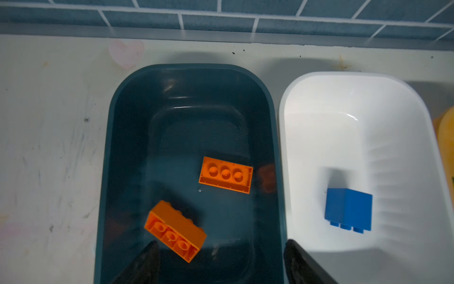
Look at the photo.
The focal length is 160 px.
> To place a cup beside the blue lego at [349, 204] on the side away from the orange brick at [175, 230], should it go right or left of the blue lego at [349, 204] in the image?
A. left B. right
B
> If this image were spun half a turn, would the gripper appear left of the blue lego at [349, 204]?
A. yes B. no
B
